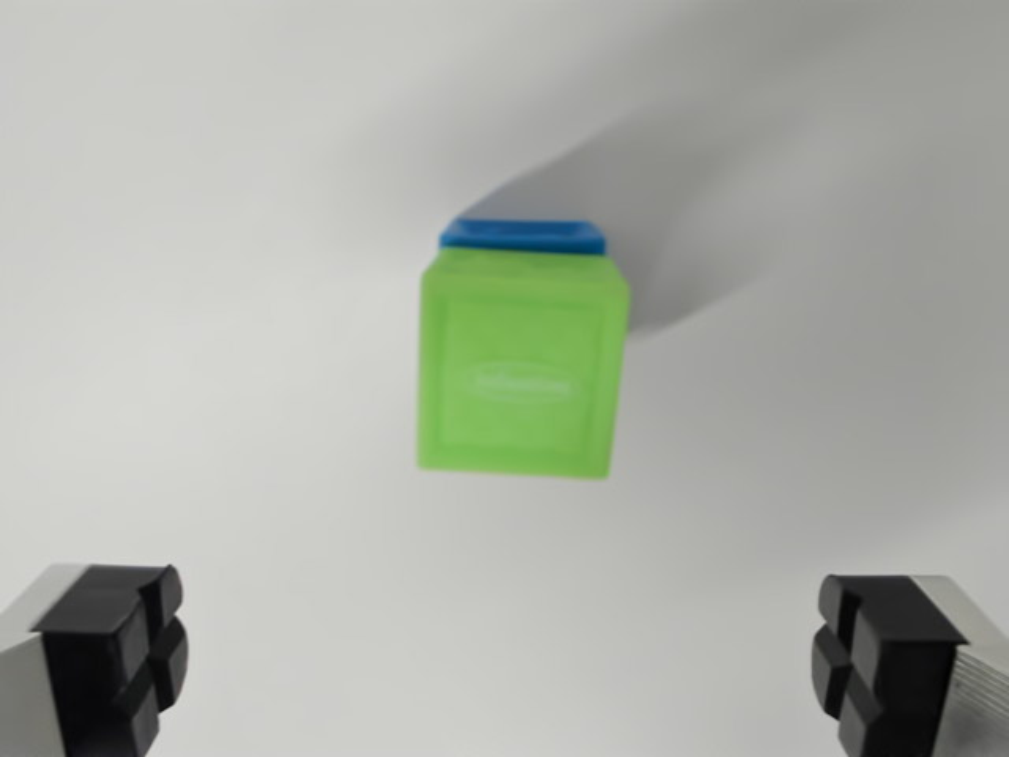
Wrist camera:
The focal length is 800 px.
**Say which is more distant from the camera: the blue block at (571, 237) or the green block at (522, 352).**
The farther one is the blue block.

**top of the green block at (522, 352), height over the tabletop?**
It reaches 10.4 cm.

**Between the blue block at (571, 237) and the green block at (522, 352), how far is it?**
It comes to 6.2 cm.

